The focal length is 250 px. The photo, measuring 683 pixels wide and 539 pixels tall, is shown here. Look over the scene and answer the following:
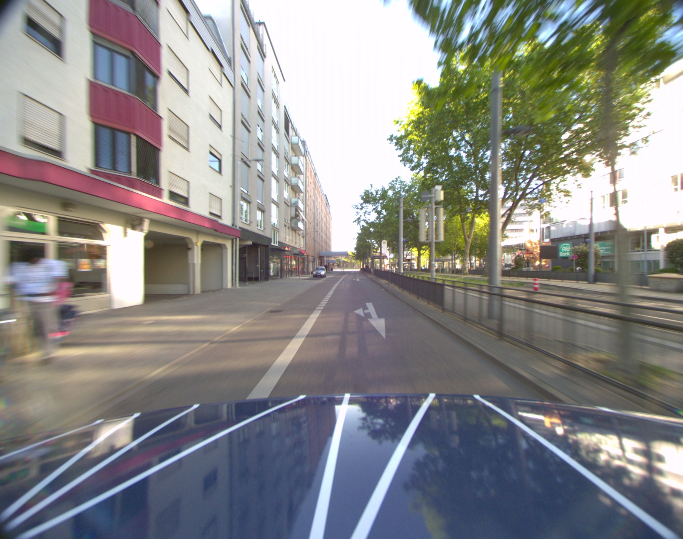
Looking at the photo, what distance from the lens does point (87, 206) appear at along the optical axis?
762 cm

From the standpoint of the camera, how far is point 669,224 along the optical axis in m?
30.2

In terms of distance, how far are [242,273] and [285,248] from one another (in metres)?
10.7

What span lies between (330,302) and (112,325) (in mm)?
7244

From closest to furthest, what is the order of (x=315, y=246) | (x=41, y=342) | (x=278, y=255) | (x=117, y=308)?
(x=41, y=342), (x=117, y=308), (x=278, y=255), (x=315, y=246)

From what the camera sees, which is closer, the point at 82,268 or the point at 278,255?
the point at 82,268

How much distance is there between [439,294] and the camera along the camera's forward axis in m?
7.54

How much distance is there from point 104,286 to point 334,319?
7853 millimetres

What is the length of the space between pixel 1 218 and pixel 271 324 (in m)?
6.59

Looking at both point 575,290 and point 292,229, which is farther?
point 292,229

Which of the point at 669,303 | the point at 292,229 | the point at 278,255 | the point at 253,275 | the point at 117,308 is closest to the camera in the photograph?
the point at 117,308

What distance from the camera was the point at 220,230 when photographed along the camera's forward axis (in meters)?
13.8

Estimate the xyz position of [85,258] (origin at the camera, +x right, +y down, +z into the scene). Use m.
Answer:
(-9.46, -0.41, 9.60)

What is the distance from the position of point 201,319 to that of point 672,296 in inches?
800

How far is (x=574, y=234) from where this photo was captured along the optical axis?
43442 mm

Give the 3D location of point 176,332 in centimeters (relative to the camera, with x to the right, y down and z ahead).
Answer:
(-415, 159, 647)

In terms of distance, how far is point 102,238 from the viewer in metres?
9.56

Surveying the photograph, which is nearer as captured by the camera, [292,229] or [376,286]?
[376,286]

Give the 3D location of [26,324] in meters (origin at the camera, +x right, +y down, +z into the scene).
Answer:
(-4.99, 0.87, 4.14)

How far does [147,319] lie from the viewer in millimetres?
7868

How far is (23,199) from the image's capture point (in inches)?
252

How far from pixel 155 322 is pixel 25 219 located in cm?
484

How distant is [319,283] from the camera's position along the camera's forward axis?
950 inches
